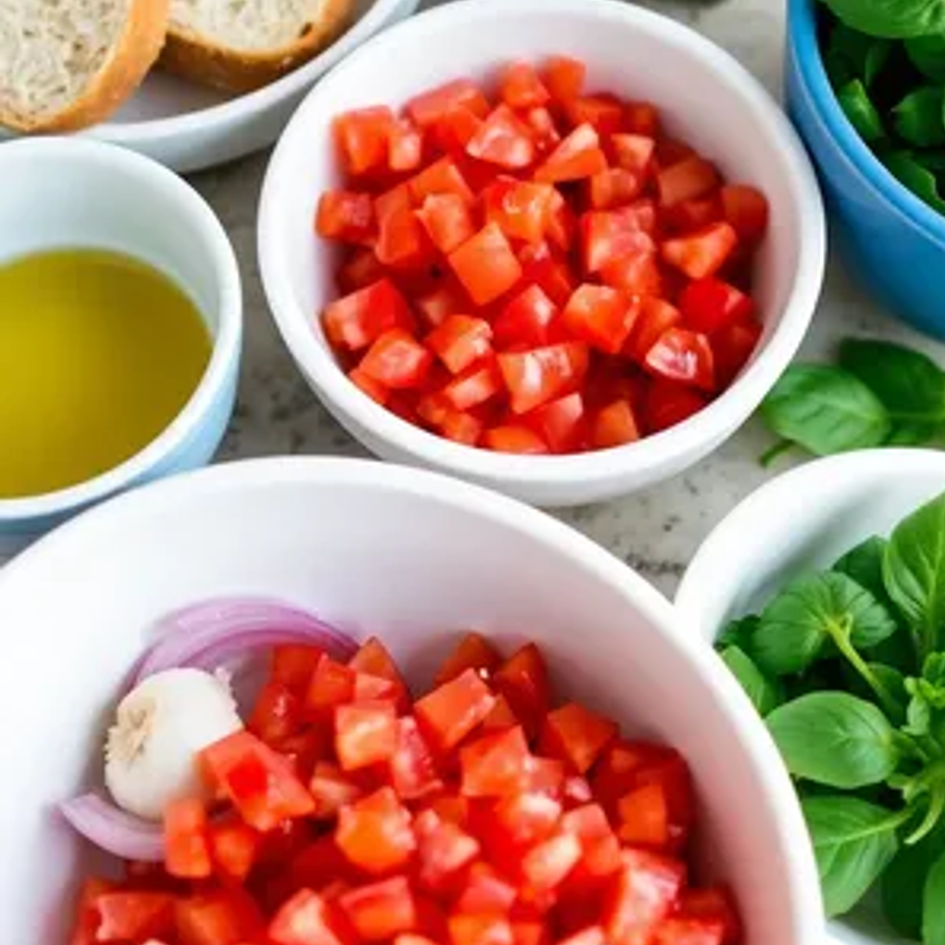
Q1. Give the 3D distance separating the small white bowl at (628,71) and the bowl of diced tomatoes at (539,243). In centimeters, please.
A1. approx. 6 cm

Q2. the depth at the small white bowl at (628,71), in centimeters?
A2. approx. 74 cm

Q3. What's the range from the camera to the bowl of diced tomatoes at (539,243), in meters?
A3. approx. 0.70 m

